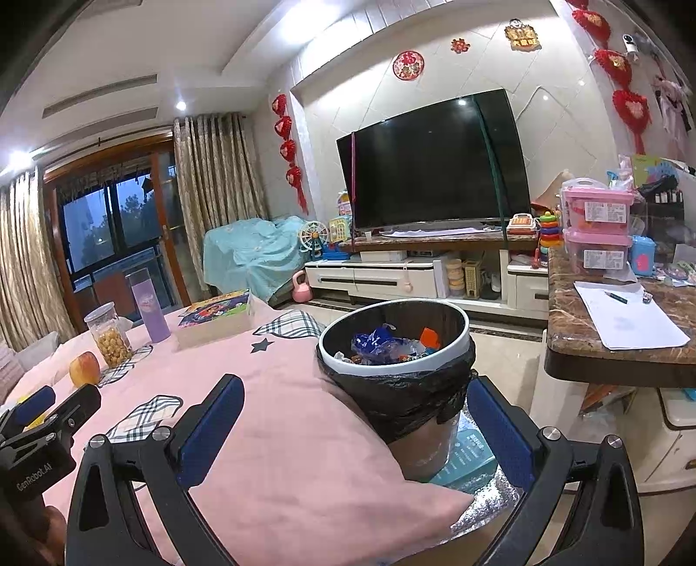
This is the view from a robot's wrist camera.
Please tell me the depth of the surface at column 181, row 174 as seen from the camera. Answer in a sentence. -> Seen from the camera, the surface at column 181, row 174 lies at a depth of 205.7 cm.
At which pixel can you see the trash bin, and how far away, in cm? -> column 393, row 374, 25.8 cm
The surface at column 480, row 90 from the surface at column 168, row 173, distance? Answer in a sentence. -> The distance separating the surface at column 480, row 90 and the surface at column 168, row 173 is roughly 290.4 cm.
